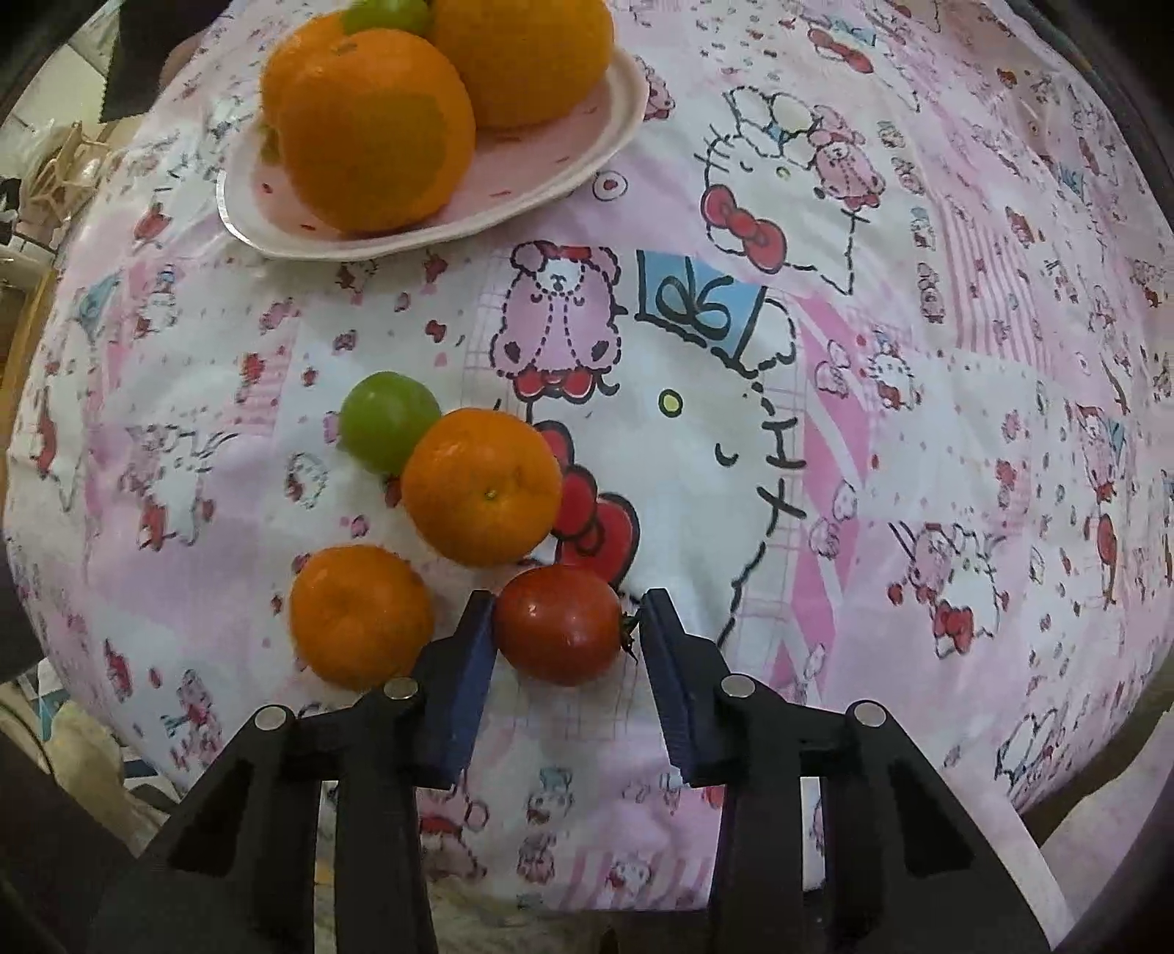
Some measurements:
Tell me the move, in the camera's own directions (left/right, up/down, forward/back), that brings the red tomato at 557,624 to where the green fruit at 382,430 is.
Left 5.2 cm, up 5.0 cm, forward 1.9 cm.

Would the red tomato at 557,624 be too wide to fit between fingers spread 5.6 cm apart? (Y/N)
N.

